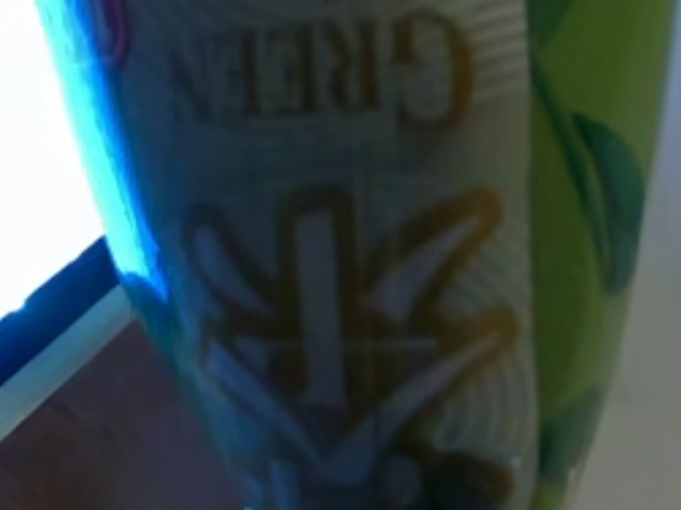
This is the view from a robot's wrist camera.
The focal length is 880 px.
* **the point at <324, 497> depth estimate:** 7 centimetres
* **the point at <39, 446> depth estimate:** 21 centimetres
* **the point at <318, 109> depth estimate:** 6 centimetres
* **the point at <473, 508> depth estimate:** 6 centimetres
